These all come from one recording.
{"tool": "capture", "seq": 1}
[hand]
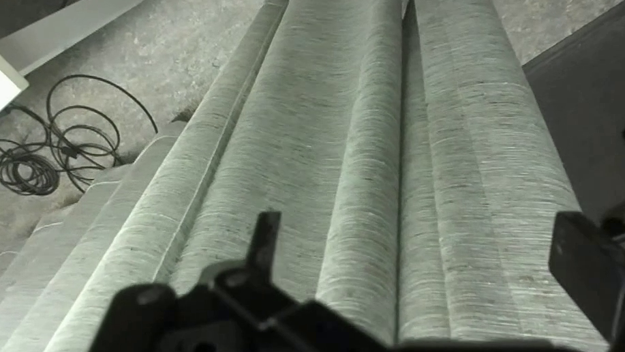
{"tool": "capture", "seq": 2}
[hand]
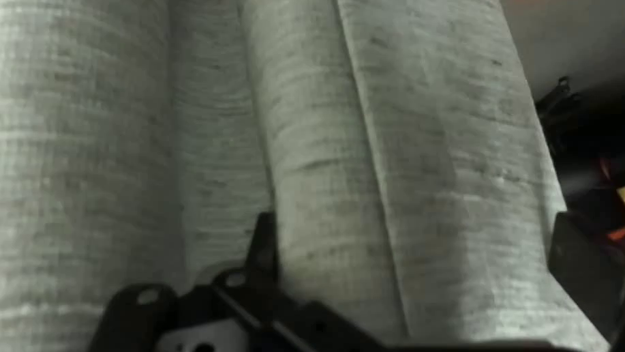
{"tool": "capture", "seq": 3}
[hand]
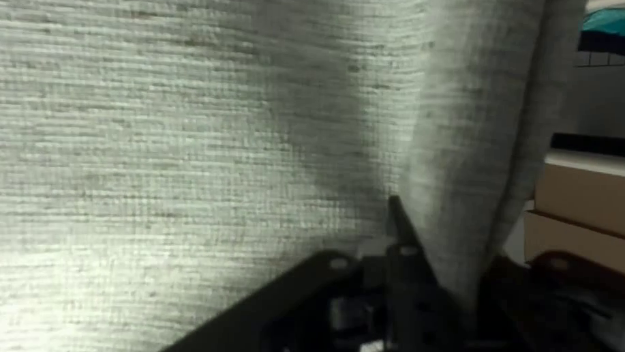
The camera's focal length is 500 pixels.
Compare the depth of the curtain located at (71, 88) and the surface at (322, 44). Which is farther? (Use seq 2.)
the surface at (322, 44)
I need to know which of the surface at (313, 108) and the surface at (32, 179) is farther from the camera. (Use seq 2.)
the surface at (313, 108)
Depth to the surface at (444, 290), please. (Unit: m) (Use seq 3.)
0.10 metres
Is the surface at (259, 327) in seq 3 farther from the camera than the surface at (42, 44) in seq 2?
no
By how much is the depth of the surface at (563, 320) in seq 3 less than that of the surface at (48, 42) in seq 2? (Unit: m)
0.04 metres
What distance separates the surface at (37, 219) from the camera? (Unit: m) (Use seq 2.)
0.12 metres
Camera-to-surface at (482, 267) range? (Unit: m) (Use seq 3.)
0.12 metres
